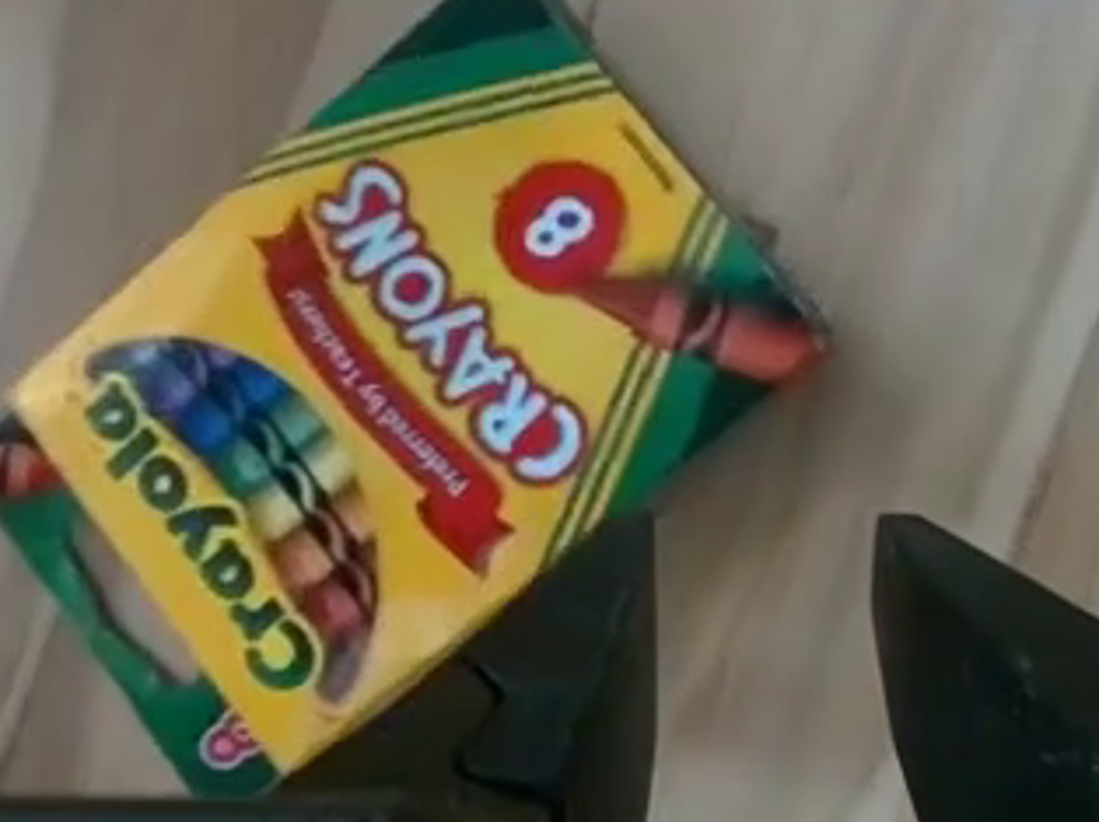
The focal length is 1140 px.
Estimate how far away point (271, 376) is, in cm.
15.6
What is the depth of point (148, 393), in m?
0.158
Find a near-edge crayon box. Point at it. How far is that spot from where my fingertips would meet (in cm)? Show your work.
Where the fingertips would meet: pixel (757, 571), depth ≈ 11.0 cm
Near-edge crayon box: pixel (470, 316), depth ≈ 15.3 cm
Ahead = object depth - fingertip depth = 15.3 - 11.0 = 4.3 cm
Right of the fingertips ≈ -3.4 cm
Down from the fingertips ≈ -2.7 cm
Distance = √(ahead² + right² + down²) = √(4.3² + (-3.4)² + (-2.7)²) = 6.1 cm
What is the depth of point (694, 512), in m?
0.161
